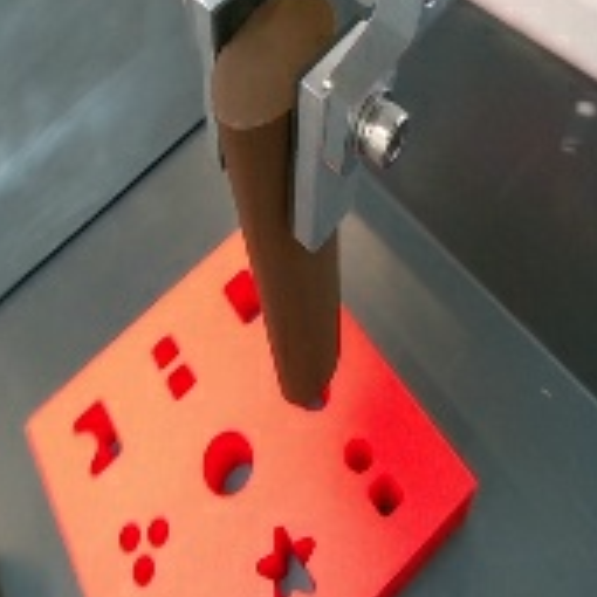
The camera is separated from the surface at (x=546, y=89) by 14.3 inches.
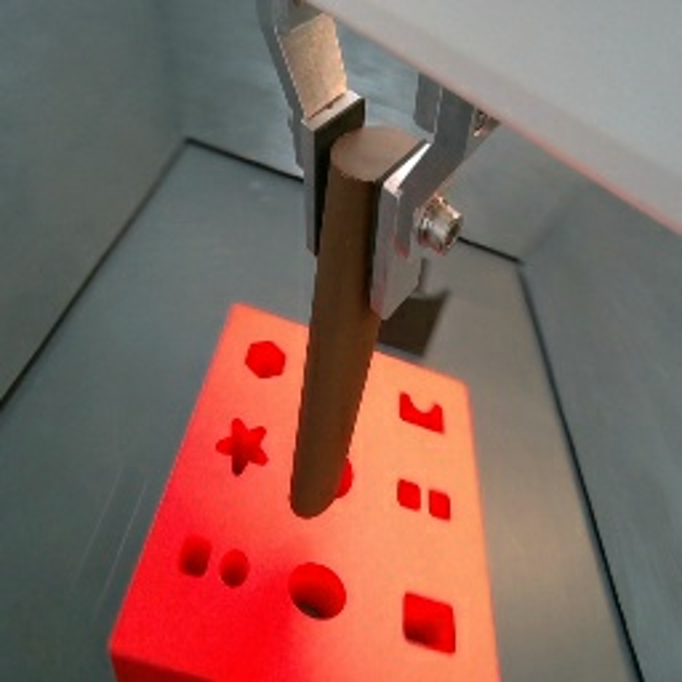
The camera is separated from the surface at (x=424, y=297) by 17.6 inches.
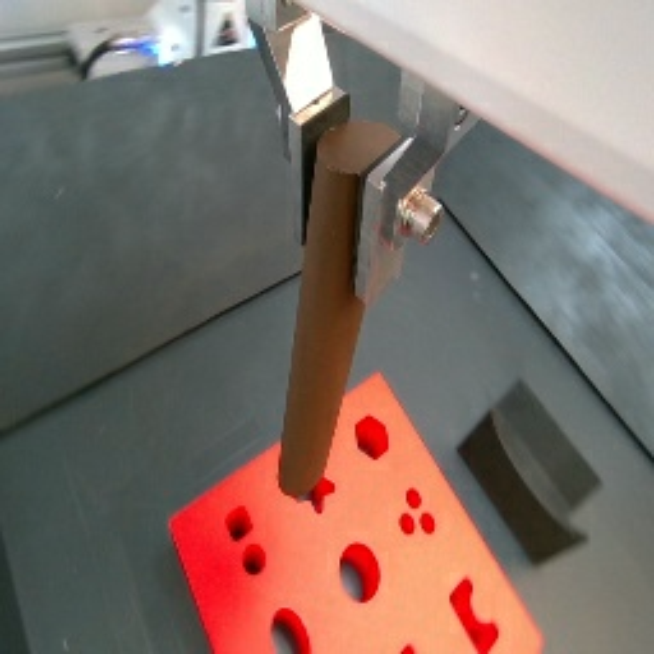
The camera is separated from the surface at (x=565, y=433) by 19.9 inches.
